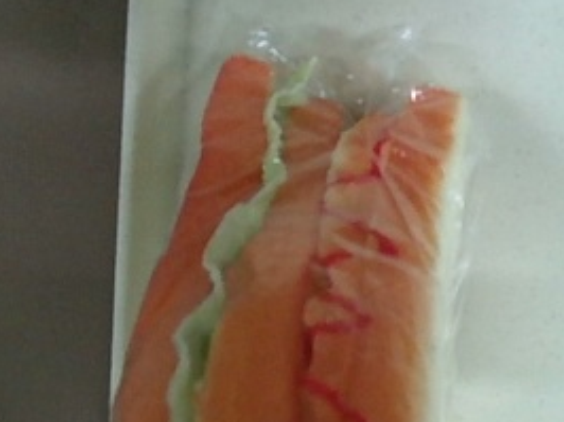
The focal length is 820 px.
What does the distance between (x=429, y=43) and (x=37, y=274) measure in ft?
0.371

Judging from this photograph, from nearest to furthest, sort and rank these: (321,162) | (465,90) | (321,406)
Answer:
(321,406), (321,162), (465,90)

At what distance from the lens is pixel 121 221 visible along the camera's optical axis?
0.195m

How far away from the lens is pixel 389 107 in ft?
0.473

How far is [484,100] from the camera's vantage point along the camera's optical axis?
6.91 inches

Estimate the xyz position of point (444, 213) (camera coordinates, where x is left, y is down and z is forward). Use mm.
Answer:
(-26, 0, 131)

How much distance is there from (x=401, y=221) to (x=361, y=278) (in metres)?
0.013

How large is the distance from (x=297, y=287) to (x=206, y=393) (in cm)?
1.9

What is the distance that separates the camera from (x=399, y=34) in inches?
6.84

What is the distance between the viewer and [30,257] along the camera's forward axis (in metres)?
0.212

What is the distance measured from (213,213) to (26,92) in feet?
0.278

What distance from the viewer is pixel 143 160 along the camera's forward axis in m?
0.189

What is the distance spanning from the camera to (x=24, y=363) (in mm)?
223

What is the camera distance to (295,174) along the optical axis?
0.132m

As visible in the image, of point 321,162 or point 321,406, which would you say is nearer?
point 321,406

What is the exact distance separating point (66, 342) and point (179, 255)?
0.102m

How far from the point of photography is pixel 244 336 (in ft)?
0.371

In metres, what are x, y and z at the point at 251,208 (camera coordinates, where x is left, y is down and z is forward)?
(0.004, -0.001, 0.127)

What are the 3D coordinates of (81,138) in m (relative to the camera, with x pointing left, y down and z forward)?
(0.047, -0.017, 0.199)

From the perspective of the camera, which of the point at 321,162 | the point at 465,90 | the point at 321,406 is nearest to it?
the point at 321,406

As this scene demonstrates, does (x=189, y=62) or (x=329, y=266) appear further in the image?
(x=189, y=62)

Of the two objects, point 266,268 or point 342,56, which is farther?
point 342,56

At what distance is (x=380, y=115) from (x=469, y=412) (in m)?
0.095
